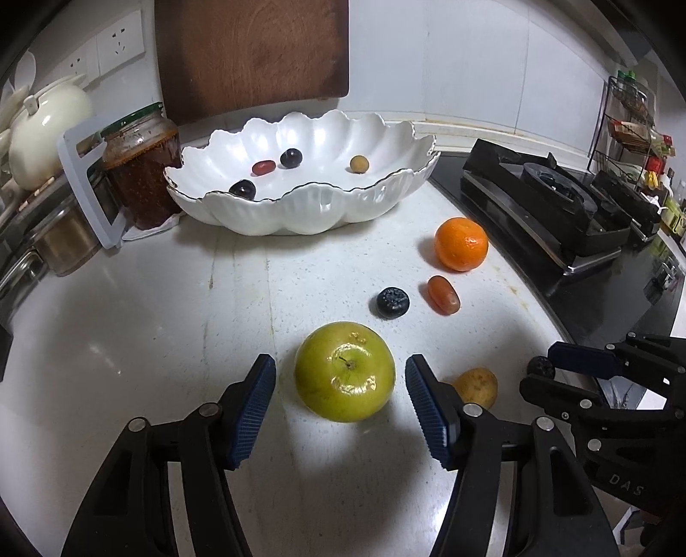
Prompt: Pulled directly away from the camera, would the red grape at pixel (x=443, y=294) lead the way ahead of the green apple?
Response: yes

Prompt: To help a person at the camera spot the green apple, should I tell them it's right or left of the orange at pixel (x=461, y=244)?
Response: left

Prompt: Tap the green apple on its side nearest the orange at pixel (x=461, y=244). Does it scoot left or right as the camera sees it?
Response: left

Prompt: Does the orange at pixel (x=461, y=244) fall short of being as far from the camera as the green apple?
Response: no

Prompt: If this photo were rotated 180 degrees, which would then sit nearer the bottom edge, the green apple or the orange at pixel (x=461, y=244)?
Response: the orange

